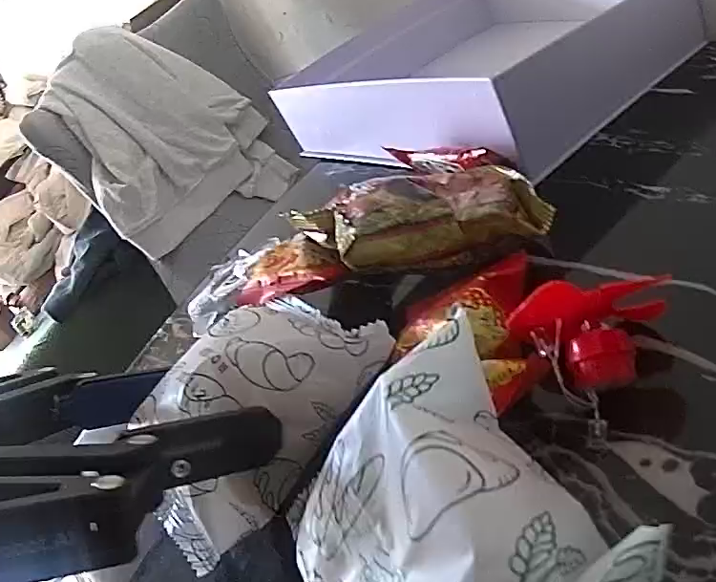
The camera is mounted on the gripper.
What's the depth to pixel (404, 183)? It's 23.7 centimetres away.
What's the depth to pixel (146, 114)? It's 91.2 centimetres away.
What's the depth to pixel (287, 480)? It's 18.1 centimetres away.
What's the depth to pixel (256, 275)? It's 26.1 centimetres away.
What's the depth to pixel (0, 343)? It's 192.4 centimetres away.
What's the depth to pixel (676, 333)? It's 16.7 centimetres away.
